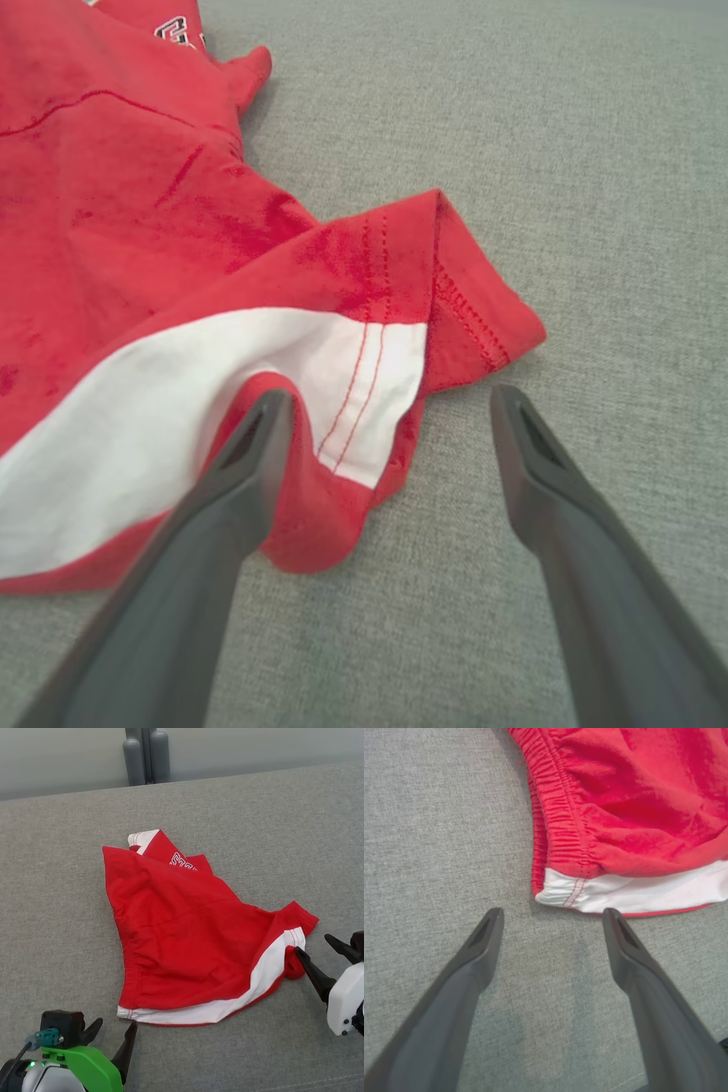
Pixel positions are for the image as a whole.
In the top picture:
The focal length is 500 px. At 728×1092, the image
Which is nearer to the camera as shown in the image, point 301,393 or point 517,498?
point 517,498

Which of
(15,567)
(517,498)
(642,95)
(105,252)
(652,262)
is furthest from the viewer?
(642,95)

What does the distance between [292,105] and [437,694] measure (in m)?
0.231

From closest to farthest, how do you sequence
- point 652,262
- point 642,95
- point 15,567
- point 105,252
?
1. point 15,567
2. point 105,252
3. point 652,262
4. point 642,95

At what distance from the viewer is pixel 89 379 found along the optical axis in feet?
0.351

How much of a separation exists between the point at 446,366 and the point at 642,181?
12.2 cm

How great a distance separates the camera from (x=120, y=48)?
6.69 inches

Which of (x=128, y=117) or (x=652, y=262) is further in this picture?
(x=652, y=262)

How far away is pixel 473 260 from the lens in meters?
0.132

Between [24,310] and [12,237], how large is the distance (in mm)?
29

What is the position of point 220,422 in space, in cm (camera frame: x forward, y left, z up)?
(11.0, 3.1, -1.3)

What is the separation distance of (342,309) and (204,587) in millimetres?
77

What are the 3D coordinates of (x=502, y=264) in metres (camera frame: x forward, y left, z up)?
(0.171, -0.048, 0.034)

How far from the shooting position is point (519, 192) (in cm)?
18.8

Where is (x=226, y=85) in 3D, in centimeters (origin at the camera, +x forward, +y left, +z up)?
(17.9, 4.9, 10.0)

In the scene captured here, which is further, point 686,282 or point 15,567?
point 686,282

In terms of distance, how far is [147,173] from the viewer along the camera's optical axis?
0.480 ft

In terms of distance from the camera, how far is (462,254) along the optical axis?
13.2 cm

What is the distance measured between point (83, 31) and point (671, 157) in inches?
8.69

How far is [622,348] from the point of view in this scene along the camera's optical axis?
0.153 metres

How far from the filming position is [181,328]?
0.368 ft

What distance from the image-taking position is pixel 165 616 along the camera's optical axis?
0.201ft

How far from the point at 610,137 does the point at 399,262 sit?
0.449 ft
